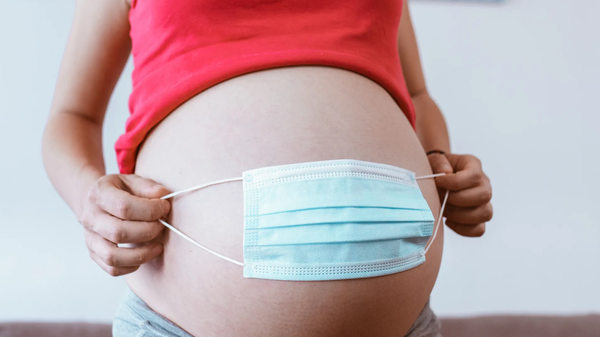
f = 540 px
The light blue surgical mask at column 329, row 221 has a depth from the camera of 46.0 cm.
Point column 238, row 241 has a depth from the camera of 46.2 cm.
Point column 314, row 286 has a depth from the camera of 45.7 cm.
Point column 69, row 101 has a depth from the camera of 60.2 cm.
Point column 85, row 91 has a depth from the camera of 60.7 cm.
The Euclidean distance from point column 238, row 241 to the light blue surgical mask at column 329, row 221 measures 8.0 cm.
